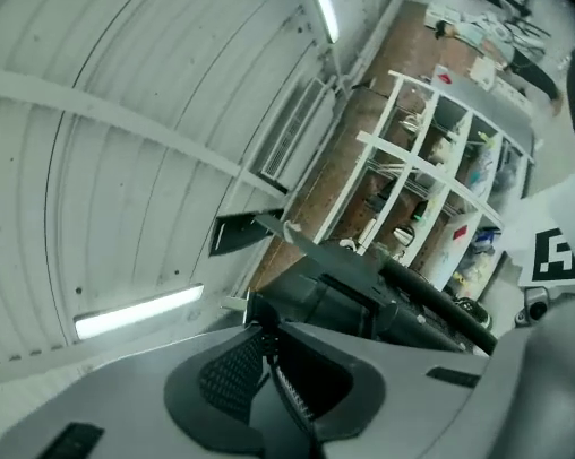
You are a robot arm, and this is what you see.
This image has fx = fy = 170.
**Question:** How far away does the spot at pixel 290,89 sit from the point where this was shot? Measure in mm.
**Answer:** The depth is 1550mm.

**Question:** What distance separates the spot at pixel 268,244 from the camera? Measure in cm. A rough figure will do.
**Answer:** 265cm or so.

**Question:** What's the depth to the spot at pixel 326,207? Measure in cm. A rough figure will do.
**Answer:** Somewhere near 238cm.

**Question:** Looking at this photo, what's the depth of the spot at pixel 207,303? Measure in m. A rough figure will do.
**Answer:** About 2.43m.

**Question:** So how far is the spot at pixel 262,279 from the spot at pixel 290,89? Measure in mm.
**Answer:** About 2598mm.

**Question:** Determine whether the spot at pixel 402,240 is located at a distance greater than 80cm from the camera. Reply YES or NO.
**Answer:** YES.

